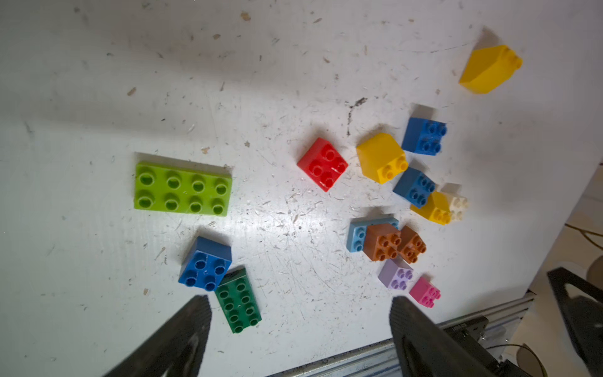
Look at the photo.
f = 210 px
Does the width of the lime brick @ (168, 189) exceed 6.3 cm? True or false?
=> False
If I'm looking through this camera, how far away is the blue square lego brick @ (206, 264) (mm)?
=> That's 167 mm.
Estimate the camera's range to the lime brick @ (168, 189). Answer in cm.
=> Maybe 15.2 cm.
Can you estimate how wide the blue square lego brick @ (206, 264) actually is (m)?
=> Roughly 0.033 m.
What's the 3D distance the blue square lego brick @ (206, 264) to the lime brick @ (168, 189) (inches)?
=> Estimated: 2.4 in.
